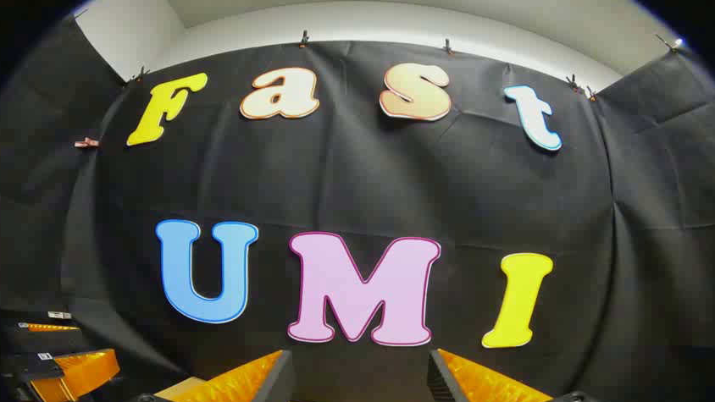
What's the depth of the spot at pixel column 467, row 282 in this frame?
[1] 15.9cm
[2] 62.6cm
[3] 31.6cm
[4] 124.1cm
[2] 62.6cm
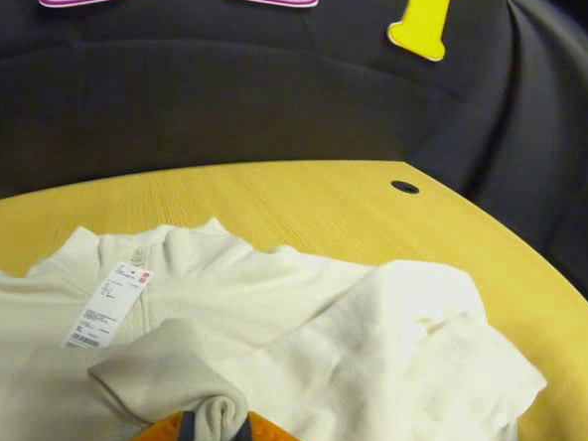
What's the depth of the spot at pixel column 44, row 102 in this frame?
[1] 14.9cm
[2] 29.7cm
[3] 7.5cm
[2] 29.7cm
